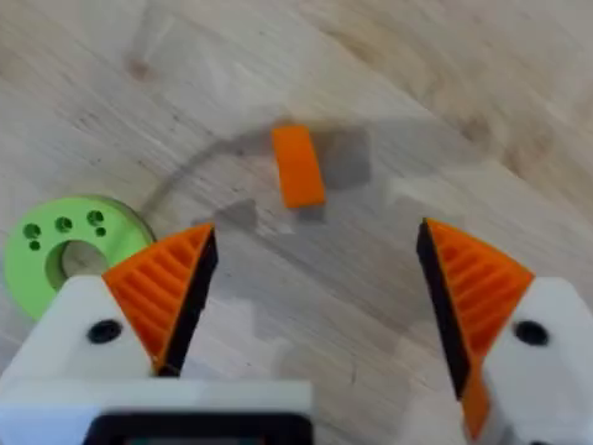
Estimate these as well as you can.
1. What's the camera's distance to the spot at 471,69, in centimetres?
29.9 centimetres
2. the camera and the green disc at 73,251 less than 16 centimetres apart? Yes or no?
No
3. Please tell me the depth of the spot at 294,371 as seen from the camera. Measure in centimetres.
32.4 centimetres
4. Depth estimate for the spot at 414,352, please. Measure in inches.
12.9 inches
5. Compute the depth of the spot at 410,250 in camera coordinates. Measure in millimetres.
315 millimetres
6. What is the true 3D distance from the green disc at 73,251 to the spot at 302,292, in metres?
0.153 metres
